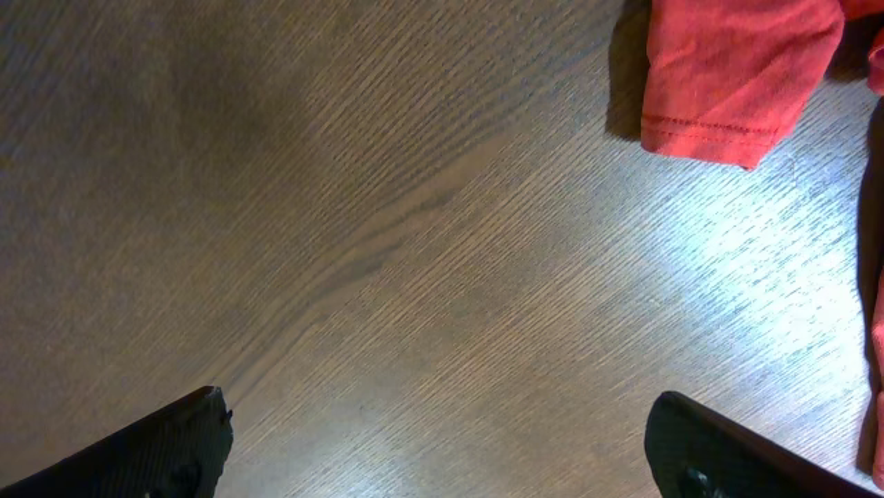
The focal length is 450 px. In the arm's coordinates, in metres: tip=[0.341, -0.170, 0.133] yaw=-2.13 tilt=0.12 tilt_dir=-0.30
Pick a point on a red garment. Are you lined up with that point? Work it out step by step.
Red garment: at (731, 69)
Spot straight below the gripper: (448, 231)
Error right in the image ≈ 0.113 m
Error up in the image ≈ 0.076 m
Image right, in the arm's axes = (cos(yaw), sin(yaw)) = (cos(-2.13), sin(-2.13)) = (-0.531, -0.848)
Image up, in the arm's axes = (-sin(yaw), cos(yaw)) = (0.848, -0.531)
Move = error right * image right + error up * image up = 0.113 * (-0.531, -0.848) + 0.076 * (0.848, -0.531) = (0.004, -0.136) m
Goal = tip + move = (0.341, -0.170) + (0.004, -0.136) = (0.345, -0.306) m
Length of the move = sqrt(0.004^2 + (-0.136)^2) = 0.136 m
Lined up (within 0.02 m)? 0.136 >= 0.02, so no
